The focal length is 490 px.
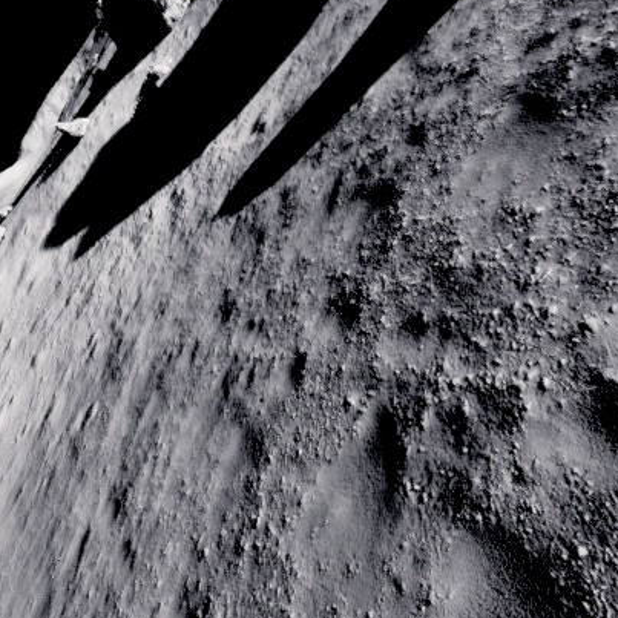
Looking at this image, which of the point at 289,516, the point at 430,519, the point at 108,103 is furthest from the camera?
the point at 108,103

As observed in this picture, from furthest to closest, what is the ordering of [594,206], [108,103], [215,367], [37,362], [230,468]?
[108,103] → [37,362] → [215,367] → [230,468] → [594,206]

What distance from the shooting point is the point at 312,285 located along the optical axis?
7.73m

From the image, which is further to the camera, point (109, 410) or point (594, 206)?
point (109, 410)

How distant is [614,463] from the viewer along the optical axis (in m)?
2.92

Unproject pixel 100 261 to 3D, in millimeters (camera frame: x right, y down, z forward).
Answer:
(-9158, -2007, 21685)

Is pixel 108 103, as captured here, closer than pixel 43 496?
No

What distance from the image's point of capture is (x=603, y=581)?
2611 millimetres

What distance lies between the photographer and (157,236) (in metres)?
18.3

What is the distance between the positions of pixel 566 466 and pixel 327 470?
241cm

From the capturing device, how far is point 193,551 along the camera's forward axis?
6042mm

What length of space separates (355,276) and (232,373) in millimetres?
2777

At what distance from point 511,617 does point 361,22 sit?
15055 millimetres

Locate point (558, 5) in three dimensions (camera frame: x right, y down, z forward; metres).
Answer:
(3.18, -3.84, 6.59)

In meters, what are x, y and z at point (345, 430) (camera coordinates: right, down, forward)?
(0.38, 1.28, 5.07)

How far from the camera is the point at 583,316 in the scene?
368cm

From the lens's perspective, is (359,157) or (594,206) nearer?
(594,206)

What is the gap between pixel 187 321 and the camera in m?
11.5

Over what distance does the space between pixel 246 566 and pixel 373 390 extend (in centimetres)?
234

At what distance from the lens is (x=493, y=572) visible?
3.08m

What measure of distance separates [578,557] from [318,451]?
9.37 feet

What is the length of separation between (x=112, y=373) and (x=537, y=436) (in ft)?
39.7

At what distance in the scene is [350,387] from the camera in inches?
214
